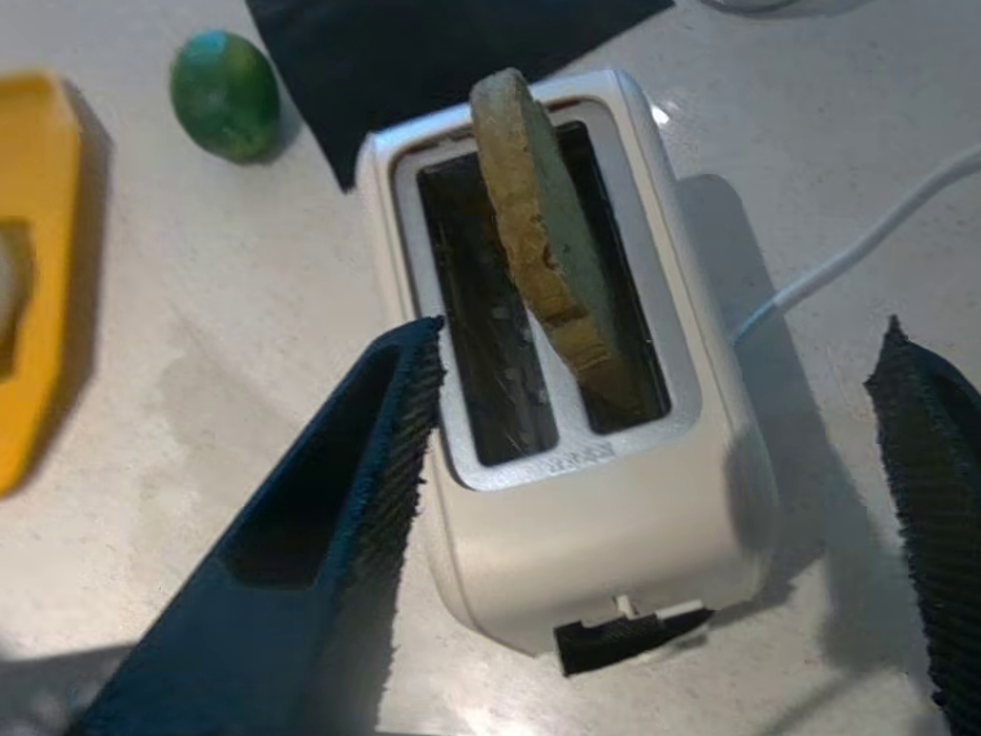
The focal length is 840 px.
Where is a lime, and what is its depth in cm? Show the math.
Location: (227, 104)
Edges: (225, 31), (225, 157)
Apparent size = 157 - 31 = 126 px
Real size ≈ 7.3 cm
Distance from the camera = focal length · real size / apparent size = 840 · 7.3 / 126 = 48.7 cm
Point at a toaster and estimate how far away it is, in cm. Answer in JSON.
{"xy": [596, 523], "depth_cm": 29.1}
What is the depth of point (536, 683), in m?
0.441
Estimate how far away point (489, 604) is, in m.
0.294
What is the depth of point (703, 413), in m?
0.300
